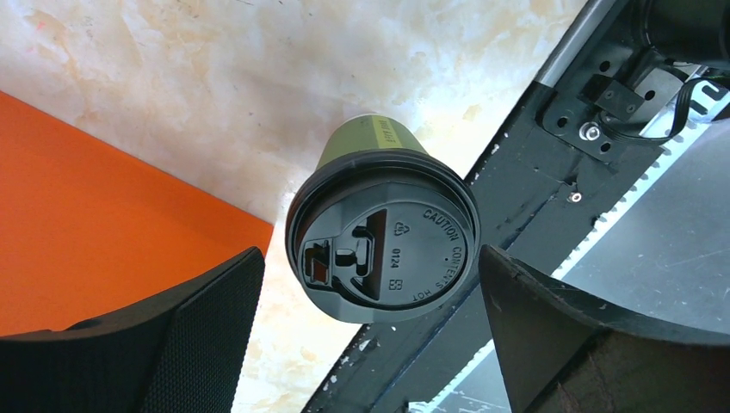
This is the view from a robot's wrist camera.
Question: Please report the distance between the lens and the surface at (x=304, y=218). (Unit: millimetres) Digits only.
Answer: 148

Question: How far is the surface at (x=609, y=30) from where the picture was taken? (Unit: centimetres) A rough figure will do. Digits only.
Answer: 22

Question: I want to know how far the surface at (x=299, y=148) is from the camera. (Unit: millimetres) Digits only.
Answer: 260

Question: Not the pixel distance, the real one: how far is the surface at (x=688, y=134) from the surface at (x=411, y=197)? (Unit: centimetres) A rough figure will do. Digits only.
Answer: 25

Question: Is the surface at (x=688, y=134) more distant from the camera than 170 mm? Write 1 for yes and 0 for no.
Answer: 1

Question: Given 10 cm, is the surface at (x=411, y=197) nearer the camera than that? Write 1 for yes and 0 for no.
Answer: 0

